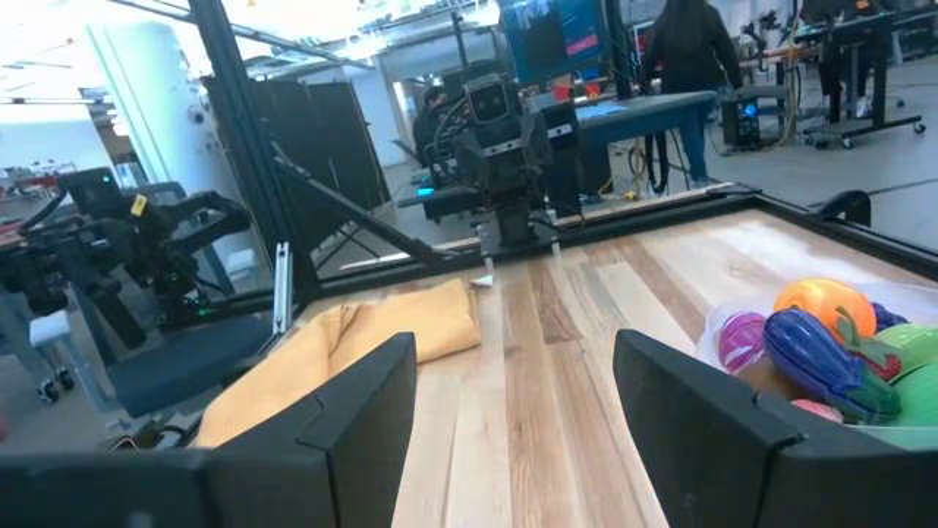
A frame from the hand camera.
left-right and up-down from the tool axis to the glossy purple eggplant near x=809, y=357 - Right 17.7 centimetres and down 8.3 centimetres
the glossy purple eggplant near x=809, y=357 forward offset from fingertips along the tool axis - 13.3 centimetres
